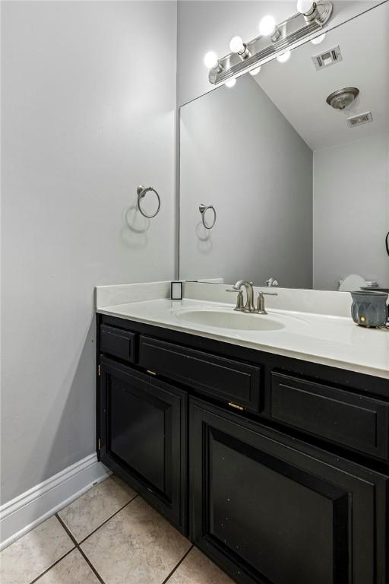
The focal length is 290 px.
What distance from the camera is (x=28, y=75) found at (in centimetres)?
110

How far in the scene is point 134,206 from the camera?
1520mm

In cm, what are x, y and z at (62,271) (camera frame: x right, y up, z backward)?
(-57, 9, -124)

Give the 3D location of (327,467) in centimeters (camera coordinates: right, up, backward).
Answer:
(30, -40, -65)

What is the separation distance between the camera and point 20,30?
1.07 meters

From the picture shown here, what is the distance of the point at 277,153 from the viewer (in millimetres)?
1333

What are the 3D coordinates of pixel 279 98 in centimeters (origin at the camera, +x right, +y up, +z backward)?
(39, 89, -133)

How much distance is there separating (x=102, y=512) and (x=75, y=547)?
0.17m

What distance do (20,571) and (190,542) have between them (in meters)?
0.58

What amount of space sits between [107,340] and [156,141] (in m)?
1.14

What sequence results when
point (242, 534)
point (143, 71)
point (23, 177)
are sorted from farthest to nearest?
point (143, 71)
point (23, 177)
point (242, 534)

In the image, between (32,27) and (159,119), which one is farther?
(159,119)

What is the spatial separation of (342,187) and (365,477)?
1003 mm

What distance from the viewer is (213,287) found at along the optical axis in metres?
1.61

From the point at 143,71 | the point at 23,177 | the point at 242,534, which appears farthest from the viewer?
the point at 143,71

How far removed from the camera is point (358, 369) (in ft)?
1.97

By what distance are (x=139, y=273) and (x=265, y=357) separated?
981 millimetres

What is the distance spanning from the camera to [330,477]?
2.12 feet

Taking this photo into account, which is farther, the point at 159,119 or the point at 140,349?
the point at 159,119

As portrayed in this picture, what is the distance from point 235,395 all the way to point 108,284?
876 millimetres

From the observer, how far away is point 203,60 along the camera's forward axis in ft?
5.24

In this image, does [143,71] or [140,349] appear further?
[143,71]

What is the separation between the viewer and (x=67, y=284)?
1.26 m
